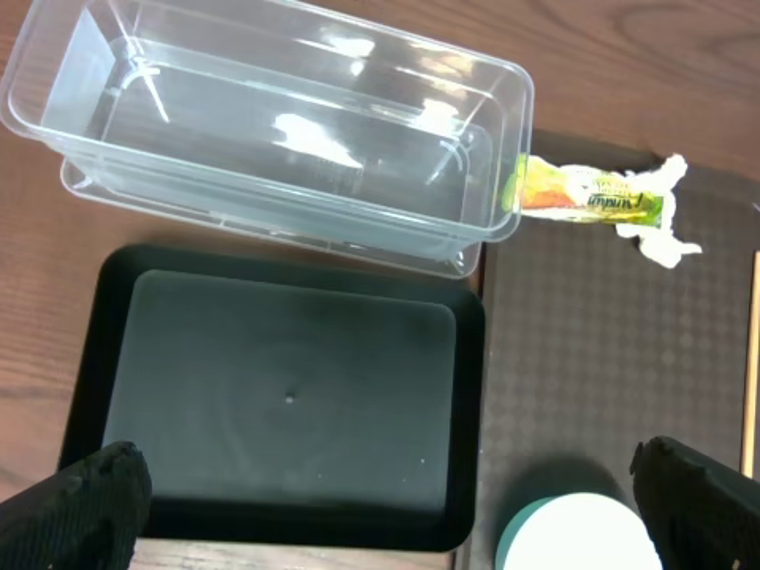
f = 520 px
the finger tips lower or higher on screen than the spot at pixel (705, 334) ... Lower.
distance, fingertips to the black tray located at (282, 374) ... 11.8in.
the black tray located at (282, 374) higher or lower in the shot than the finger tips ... Higher.
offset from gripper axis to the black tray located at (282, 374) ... 3.0in to the left, 6.1in down.
